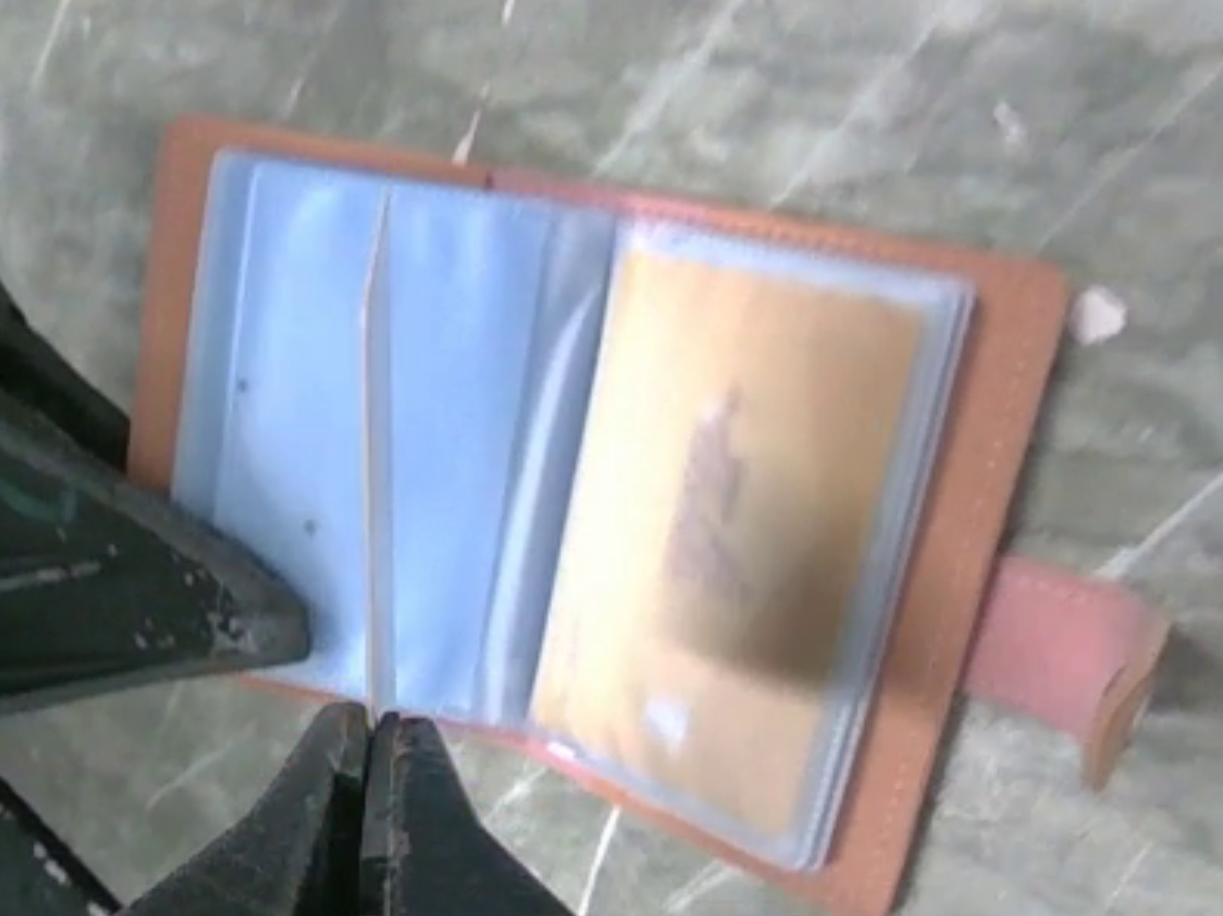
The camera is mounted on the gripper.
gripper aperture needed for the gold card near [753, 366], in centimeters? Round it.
5

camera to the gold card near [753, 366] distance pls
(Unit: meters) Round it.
0.22

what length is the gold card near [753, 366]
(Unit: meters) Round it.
0.09

